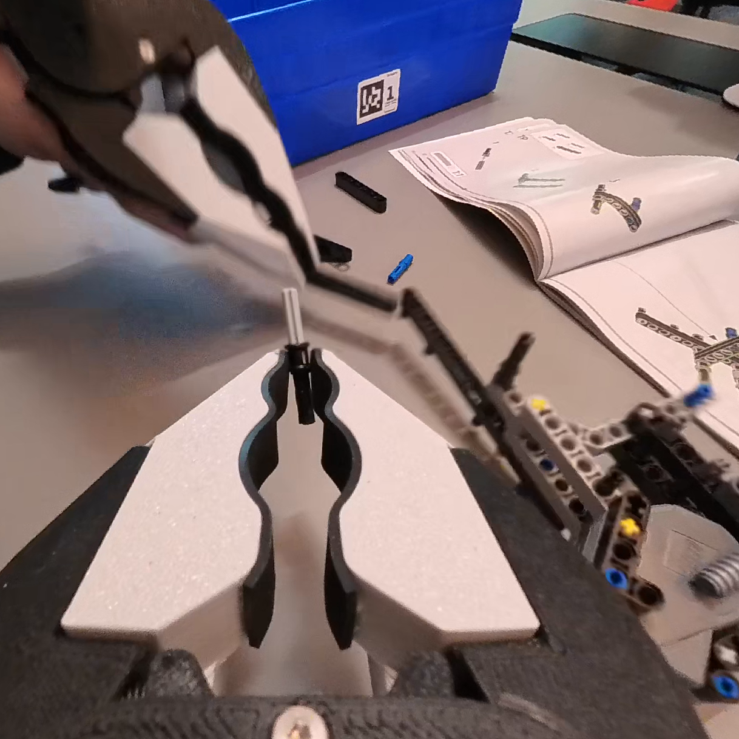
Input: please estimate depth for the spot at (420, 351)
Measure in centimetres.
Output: 25.0
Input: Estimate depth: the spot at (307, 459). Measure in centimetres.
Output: 20.4
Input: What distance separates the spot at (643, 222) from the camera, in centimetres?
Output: 28.9
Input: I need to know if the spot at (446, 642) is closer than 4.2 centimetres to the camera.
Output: No
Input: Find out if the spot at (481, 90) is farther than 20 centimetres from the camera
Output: Yes
